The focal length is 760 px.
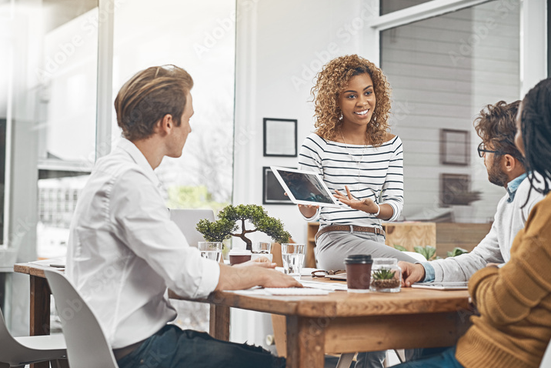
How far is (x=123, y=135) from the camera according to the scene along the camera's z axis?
6.99ft

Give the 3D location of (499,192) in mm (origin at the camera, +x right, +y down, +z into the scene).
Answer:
(1455, 53, 4962)

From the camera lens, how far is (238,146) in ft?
18.6

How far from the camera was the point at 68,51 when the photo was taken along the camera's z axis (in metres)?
5.18

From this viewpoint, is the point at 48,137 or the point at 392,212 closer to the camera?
the point at 392,212

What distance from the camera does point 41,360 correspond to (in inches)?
103

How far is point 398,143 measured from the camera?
3.09 m

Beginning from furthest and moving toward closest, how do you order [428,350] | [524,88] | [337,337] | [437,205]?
[437,205], [524,88], [428,350], [337,337]

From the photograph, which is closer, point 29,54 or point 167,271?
point 167,271

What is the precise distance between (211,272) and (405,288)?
539 millimetres

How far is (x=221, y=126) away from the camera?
5719 millimetres

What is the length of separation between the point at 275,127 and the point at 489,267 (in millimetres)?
4010

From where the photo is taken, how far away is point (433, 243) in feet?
17.5

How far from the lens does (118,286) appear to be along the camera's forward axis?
6.33 ft

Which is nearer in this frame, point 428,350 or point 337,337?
point 337,337

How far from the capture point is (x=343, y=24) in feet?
19.5

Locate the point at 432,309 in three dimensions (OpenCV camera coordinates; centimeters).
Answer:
(37, 29, 180)

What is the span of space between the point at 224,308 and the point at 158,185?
38.2 inches

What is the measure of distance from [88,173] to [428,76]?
8.33 feet

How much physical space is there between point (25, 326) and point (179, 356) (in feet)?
10.9

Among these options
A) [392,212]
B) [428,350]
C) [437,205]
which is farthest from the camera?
[437,205]

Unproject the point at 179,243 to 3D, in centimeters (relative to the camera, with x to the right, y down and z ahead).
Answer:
(-24, 15, 188)

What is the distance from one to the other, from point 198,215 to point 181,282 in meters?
1.58
